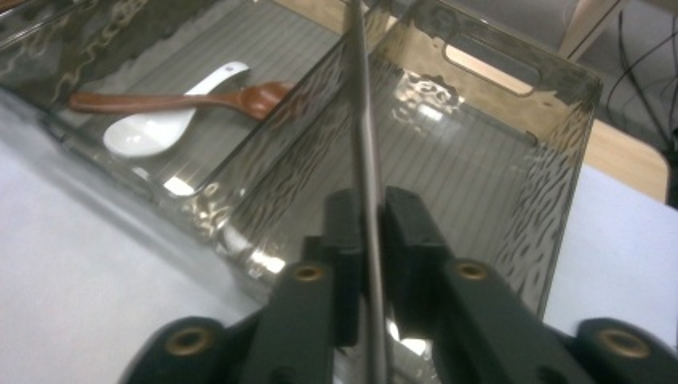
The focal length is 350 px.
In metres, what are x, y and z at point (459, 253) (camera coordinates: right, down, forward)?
(0.091, 0.046, 0.261)

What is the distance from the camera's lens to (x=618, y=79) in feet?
4.145

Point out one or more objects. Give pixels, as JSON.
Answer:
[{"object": "knife", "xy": [362, 144]}]

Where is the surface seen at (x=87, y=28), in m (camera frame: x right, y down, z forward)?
(-0.184, -0.120, 0.252)

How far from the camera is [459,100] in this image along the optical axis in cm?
33.5

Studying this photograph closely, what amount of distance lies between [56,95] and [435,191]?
29.9 cm

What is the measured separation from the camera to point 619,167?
0.346 meters

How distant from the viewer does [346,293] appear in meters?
0.075

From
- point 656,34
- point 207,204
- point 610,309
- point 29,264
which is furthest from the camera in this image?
point 656,34

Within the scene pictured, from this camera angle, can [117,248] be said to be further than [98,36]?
No

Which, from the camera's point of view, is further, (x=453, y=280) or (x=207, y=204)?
(x=207, y=204)

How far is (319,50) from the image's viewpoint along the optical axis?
1.123 feet

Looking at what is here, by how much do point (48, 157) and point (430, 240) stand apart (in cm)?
29.6

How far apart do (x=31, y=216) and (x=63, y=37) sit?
0.127 meters

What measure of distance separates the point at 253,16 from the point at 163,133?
0.172 m

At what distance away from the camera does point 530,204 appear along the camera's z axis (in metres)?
0.258

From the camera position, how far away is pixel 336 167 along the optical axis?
28.2 centimetres

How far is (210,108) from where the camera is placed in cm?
29.1
